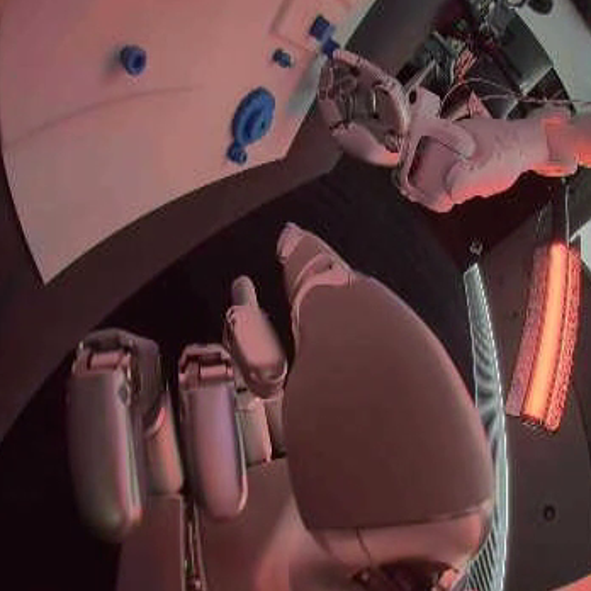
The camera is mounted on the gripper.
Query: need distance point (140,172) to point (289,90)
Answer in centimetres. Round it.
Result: 21 centimetres
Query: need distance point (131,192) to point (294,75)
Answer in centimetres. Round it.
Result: 23 centimetres
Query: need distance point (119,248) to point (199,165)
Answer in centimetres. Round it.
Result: 12 centimetres
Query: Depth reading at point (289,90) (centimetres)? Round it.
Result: 27 centimetres
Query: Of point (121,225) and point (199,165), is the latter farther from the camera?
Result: yes
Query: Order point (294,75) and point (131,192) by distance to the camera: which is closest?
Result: point (131,192)
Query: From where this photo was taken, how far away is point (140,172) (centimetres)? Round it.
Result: 17 centimetres
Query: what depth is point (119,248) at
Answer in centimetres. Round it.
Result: 21 centimetres
